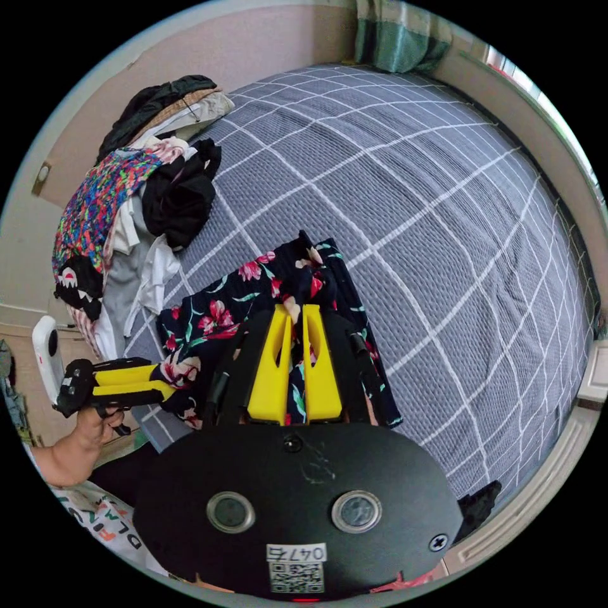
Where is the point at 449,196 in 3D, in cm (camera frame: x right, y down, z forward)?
(29.4, -22.9, 25.1)

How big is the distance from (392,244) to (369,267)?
60 mm

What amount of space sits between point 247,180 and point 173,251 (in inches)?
8.59

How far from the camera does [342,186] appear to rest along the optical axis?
280mm

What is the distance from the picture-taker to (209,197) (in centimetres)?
28.0

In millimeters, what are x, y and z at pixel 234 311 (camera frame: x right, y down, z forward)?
(-122, 5, 284)

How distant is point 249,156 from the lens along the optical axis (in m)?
0.312

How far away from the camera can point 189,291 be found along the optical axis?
0.989 feet

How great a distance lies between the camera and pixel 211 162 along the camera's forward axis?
1.017ft

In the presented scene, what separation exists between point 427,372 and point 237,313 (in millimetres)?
338

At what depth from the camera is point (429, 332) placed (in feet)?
0.838

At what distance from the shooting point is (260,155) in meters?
0.306

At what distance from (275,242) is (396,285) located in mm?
211

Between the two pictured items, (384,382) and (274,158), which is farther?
(274,158)

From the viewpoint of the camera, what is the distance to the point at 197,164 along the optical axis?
276 millimetres

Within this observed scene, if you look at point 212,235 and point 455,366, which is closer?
point 455,366

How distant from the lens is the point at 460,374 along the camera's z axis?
240 mm

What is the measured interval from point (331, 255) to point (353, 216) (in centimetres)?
8.6

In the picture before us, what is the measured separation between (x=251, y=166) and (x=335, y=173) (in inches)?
7.34

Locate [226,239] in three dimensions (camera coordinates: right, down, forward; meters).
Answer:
(-0.149, -0.128, 0.298)
